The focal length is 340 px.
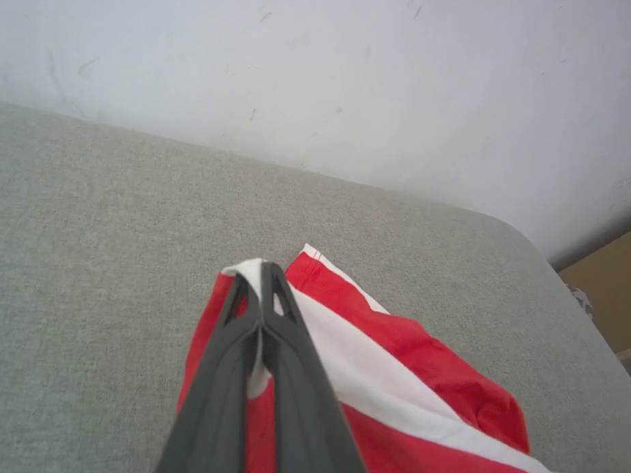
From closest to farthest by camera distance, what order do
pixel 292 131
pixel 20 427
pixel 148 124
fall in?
pixel 20 427
pixel 148 124
pixel 292 131

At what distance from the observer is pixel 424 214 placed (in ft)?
1.691

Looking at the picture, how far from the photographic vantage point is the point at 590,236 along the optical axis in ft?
3.407

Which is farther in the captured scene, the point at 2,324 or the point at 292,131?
the point at 292,131

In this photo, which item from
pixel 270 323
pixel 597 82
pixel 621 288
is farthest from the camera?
pixel 621 288

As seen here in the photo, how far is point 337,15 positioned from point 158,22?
217mm

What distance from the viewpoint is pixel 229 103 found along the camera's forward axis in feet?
1.544

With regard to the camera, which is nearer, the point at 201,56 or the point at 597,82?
the point at 201,56

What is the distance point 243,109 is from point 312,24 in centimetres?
14.8

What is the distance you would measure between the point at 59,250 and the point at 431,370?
29.0 cm

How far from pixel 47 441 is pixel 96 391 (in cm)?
3.0

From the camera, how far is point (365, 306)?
0.986 ft

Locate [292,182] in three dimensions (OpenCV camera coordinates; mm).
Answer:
(-29, -65, 412)

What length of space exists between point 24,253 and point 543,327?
0.546 metres

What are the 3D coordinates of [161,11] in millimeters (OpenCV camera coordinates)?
(-177, -262, 359)

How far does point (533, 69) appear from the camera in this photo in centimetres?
53.9

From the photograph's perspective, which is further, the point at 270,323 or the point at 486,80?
the point at 486,80

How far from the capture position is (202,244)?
0.269 meters

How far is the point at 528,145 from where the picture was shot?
67.7 centimetres

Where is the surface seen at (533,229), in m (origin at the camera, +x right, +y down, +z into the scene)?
(0.555, -0.020, 0.934)

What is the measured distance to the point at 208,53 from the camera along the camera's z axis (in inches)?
16.13

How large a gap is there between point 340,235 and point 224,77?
10.67 inches

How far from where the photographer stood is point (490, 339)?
376 mm
